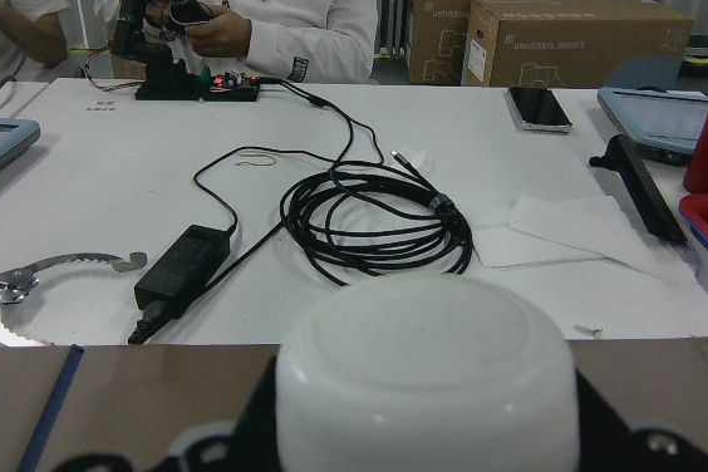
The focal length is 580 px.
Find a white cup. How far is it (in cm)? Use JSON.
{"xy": [411, 374], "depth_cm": 10.3}
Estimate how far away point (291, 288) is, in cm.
59.0
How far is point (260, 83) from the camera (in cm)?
102.0
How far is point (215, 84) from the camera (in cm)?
98.8
